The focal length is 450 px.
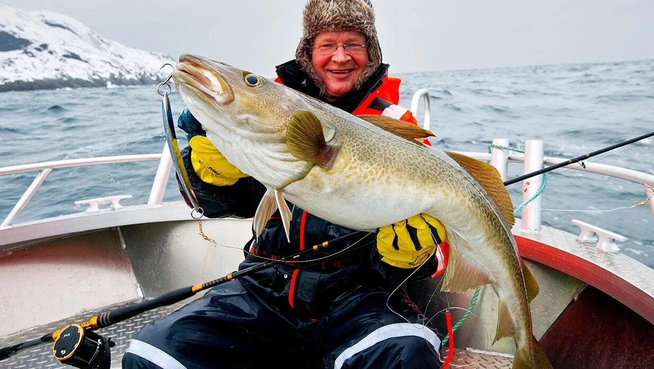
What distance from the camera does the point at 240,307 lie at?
2.59 m

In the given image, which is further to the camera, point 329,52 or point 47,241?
point 47,241

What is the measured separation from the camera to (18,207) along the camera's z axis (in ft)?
12.3

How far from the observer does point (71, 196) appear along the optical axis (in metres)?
9.25

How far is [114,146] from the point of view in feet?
42.8

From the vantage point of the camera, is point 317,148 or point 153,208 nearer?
point 317,148

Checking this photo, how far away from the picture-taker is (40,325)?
12.1 ft

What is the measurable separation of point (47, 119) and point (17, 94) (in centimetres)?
3118

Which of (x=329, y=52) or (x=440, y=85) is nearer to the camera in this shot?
(x=329, y=52)

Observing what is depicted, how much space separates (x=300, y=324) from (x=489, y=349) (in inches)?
65.0

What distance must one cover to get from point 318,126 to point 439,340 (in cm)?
140

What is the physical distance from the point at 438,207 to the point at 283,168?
0.70 meters

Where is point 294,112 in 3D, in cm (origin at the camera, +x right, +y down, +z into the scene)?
(-13, -28, 176)

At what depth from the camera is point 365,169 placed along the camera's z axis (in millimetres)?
1853

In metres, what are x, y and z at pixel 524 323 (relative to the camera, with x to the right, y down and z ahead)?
(0.94, 0.66, 2.16)

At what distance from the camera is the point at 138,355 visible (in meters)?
2.21

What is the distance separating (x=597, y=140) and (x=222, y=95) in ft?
43.6

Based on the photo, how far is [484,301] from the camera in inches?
134

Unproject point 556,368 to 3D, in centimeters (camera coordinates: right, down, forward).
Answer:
(158, 127, 314)

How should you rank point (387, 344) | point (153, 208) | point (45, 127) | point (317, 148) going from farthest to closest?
point (45, 127), point (153, 208), point (387, 344), point (317, 148)

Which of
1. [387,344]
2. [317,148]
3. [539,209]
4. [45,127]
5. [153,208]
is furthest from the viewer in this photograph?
[45,127]

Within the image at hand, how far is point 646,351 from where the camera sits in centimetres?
271

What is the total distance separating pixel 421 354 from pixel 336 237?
0.80 metres
